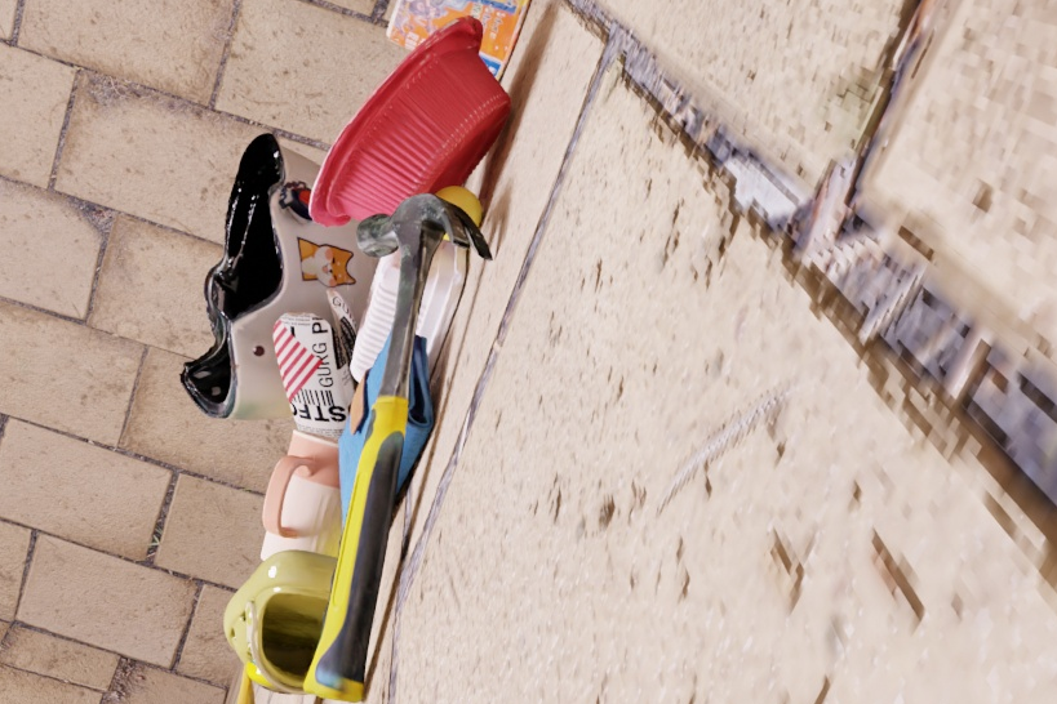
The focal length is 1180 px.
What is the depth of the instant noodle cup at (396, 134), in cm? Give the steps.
Edge pixels: (482, 26), (311, 218)
Physical size ≈ 19.4 cm
Size in the image = √((482 - 311)² + (218 - 26)²) = 257 px
Depth = focal length · physical size / size in the image = 1180 · 19.4 / 257 = 89.1 cm
